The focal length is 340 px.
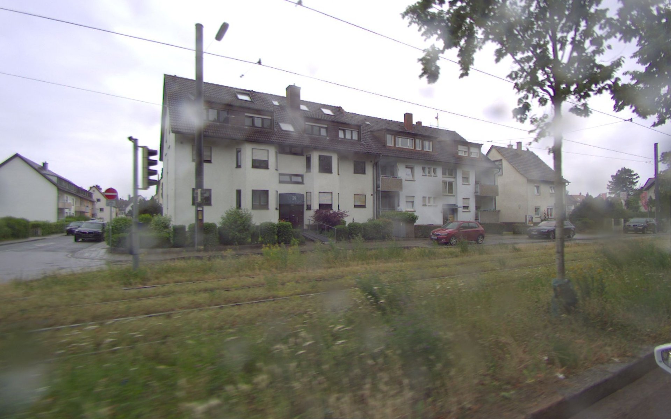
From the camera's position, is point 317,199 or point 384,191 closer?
point 317,199

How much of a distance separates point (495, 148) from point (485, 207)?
1219 centimetres

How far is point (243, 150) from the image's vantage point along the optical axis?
23466mm

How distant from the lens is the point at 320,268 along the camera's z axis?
9340 mm

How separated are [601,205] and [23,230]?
2372 inches

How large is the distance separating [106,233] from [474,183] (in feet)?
111

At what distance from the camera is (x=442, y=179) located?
35.2 meters

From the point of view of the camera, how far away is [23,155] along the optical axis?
55671 millimetres

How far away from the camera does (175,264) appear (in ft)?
33.3

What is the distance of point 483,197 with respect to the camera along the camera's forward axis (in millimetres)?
39010

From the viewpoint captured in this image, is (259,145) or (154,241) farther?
(259,145)

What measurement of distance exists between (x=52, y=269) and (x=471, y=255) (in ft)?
40.7

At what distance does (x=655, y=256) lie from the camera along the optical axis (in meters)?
8.31

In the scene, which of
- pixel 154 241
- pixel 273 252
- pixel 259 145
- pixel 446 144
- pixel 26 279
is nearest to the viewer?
pixel 26 279

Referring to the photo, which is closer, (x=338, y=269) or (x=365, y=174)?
(x=338, y=269)

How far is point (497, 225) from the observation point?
31239 millimetres

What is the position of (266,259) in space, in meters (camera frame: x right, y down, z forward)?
(-2.36, 1.49, 11.33)

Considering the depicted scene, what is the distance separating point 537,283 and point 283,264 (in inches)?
265

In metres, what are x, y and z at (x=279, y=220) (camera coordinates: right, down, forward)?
(-3.48, 0.49, 20.27)

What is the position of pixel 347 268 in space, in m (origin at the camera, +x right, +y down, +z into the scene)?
(0.26, 1.55, 9.79)

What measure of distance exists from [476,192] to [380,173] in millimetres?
15067

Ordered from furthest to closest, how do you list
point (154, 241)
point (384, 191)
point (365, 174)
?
point (384, 191) → point (365, 174) → point (154, 241)

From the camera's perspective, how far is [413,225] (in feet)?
84.4
